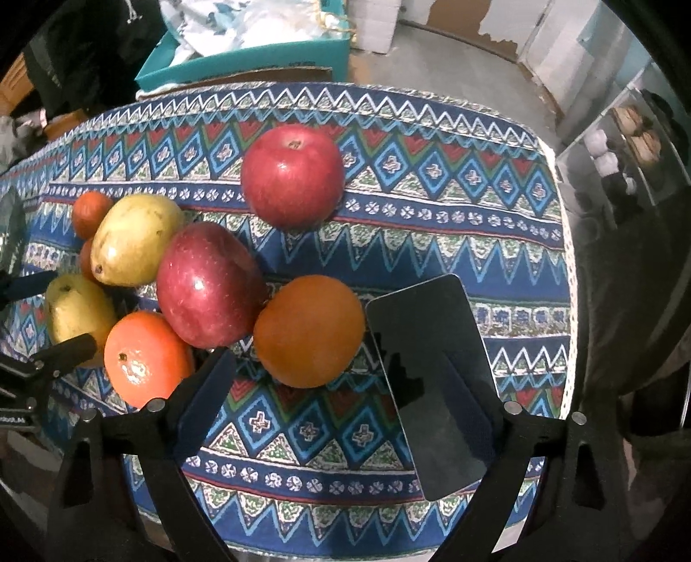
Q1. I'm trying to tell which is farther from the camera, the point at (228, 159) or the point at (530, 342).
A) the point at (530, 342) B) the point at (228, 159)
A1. B

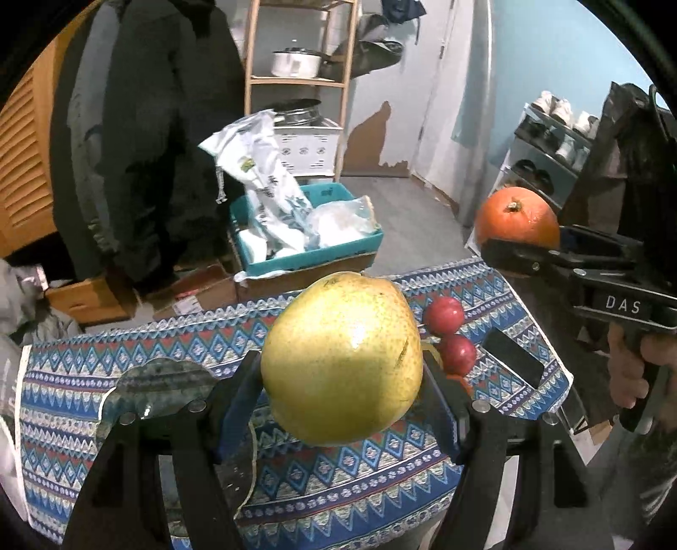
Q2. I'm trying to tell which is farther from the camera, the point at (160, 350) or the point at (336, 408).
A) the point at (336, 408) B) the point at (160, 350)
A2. B

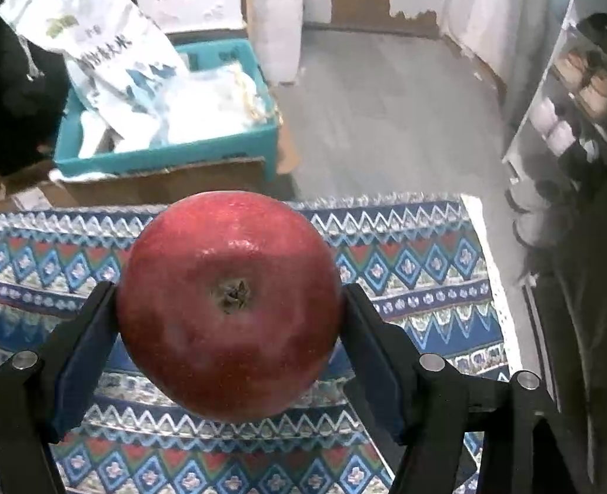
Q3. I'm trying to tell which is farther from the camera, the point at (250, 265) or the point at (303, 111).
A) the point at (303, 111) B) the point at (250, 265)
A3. A

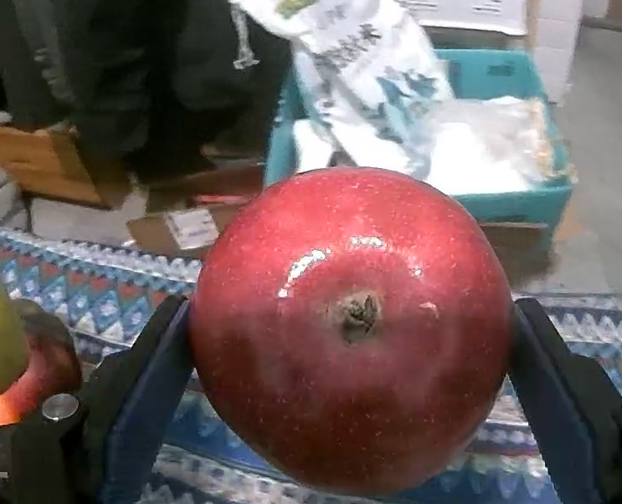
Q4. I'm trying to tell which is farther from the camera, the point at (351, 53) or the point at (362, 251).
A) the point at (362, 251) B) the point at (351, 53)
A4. B

